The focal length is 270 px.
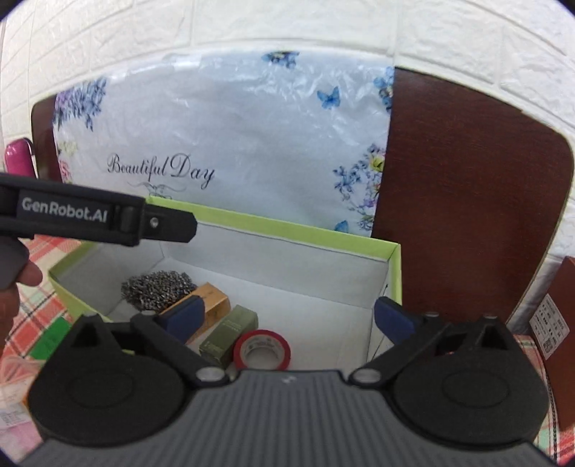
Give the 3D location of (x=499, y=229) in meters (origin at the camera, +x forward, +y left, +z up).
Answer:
(0.193, -0.197, 0.004)

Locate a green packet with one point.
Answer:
(50,339)

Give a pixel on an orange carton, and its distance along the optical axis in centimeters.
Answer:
(211, 300), 24.2 centimeters

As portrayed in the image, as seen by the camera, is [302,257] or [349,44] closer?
[349,44]

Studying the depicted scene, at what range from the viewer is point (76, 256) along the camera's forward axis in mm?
188

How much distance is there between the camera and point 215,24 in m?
0.20

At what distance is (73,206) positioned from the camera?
7.8 centimetres

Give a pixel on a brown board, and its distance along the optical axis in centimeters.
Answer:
[467, 197], 19.3 centimeters

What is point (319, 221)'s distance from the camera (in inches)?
9.53

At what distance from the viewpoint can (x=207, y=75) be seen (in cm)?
20.4

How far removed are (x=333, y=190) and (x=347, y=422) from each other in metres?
0.20

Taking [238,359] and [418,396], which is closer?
[418,396]

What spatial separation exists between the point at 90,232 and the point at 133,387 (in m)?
0.07

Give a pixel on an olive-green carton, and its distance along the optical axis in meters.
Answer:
(230, 332), 0.210 meters

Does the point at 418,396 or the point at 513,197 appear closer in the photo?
the point at 418,396

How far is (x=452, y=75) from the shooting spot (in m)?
0.17

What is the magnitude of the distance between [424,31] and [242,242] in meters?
0.27

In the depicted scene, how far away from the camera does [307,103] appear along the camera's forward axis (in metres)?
0.20

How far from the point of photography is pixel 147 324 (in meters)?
0.08

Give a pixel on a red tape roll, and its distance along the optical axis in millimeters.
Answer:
[261,348], 212 millimeters

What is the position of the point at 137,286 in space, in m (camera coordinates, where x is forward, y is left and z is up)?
(0.238, 0.154, -0.055)

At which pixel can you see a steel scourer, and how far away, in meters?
[158,289], 0.243 meters

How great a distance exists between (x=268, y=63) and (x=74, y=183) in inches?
13.97
